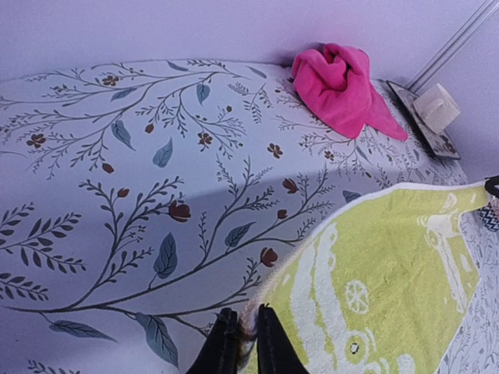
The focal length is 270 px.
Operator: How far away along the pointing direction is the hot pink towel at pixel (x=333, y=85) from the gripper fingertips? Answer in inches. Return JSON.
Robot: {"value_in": 10.1}
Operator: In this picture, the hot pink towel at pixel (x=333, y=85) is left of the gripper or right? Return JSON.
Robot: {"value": "right"}
